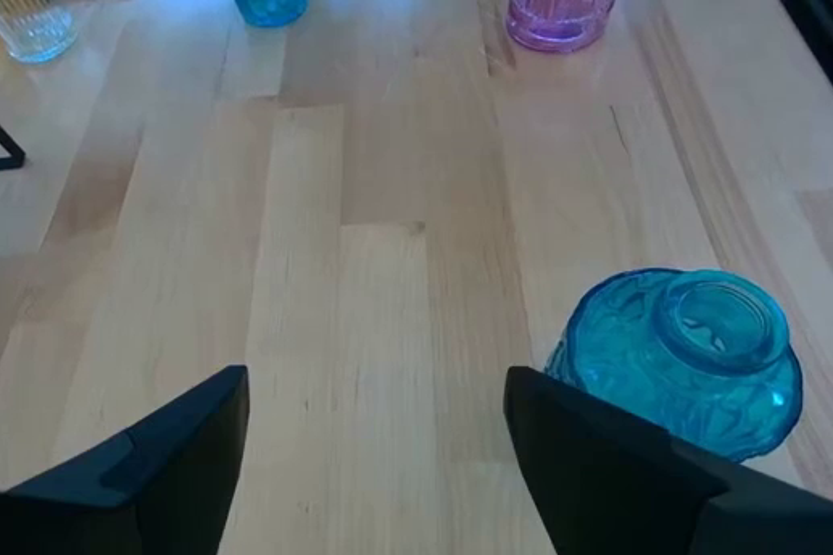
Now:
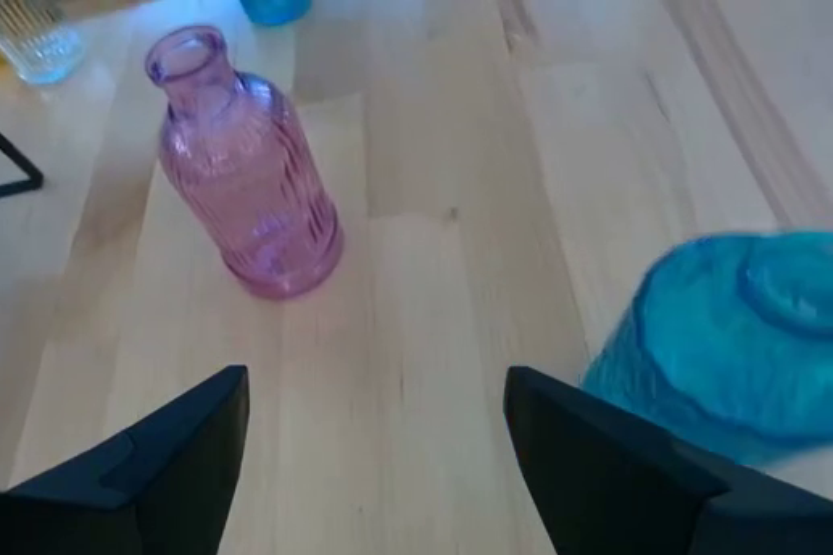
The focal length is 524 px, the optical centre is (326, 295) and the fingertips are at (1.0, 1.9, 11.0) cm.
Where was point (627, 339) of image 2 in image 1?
[561, 359]
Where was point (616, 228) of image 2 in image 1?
[570, 253]
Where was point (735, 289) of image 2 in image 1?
[651, 322]
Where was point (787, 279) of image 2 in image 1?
[696, 316]
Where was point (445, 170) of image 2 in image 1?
[416, 184]
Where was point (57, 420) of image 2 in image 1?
[19, 404]
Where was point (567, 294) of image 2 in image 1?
[520, 312]
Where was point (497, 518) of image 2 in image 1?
[433, 520]
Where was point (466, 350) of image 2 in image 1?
[420, 358]
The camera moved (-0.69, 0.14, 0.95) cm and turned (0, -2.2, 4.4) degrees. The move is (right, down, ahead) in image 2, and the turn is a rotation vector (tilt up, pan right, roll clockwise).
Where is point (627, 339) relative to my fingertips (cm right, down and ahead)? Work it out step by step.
In image 1: (561, 359)
Lens distortion: small
Corrected for the turn = (561, 359) rotated by (0, 2.2, -4.4) degrees = (590, 341)
Disparity in x = 590 − 627 = -37 px
Pixels from centre = 590 − 326 = 264 px
Depth = (focal length × move right − pixels from centre × move ahead) / disparity = (524 × (-0.69) − 264 × 0.95) / (-37) = (-361.56 − 250.8) / (-37) = -612.36 / (-37) = 16.6 cm
Right of the camera = (x − centre x) × depth / focal length = (627 − 326) × 16.6 / 524 = 9.5 cm
Down from the camera = (y − centre y) × depth / focal length = (339 − 295) × 16.6 / 524 = 1.4 cm
Offset = (right, down, depth) − fingertips = (9.5, 1.4, 16.6) − (1.0, 1.9, 11.0) = (8.5, -0.5, 5.6) cm
Would the fingertips close on that exact spot? no
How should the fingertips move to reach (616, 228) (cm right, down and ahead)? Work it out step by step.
In image 1: (570, 253)
Lens distortion: small
Corrected for the turn = (570, 253) rotated by (0, 2.2, -4.4) degrees = (591, 232)
Disparity in x = 591 − 616 = -25 px
Pixels from centre = 591 − 326 = 265 px
Depth = (focal length × move right − pixels from centre × move ahead) / disparity = (524 × (-0.69) − 265 × 0.95) / (-25) = (-361.56 − 251.75) / (-25) = -613.31 / (-25) = 24.5 cm
Right of the camera = (x − centre x) × depth / focal length = (616 − 326) × 24.5 / 524 = 13.6 cm
Down from the camera = (y − centre y) × depth / focal length = (228 − 295) × 24.5 / 524 = -3.1 cm
Offset = (right, down, depth) − fingertips = (13.6, -3.1, 24.5) − (1.0, 1.9, 11.0) = (12.6, -5.0, 13.5) cm
Would the fingertips close on that exact spot? no
